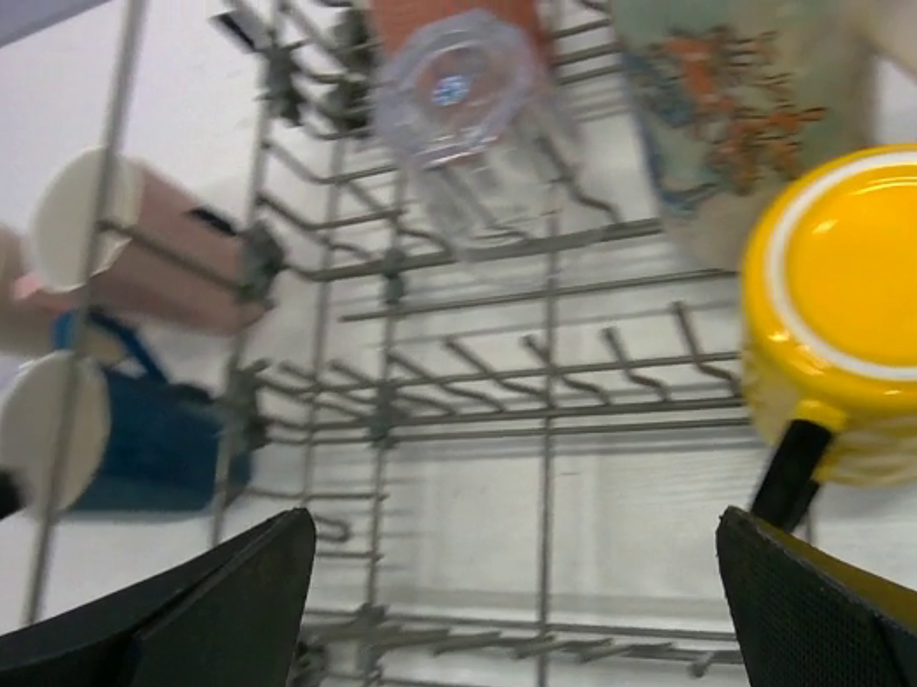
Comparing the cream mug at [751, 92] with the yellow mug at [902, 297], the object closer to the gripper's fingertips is the yellow mug.
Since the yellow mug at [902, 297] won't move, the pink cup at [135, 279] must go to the right in the image to meet it.
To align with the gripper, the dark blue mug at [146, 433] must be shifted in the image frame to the right.
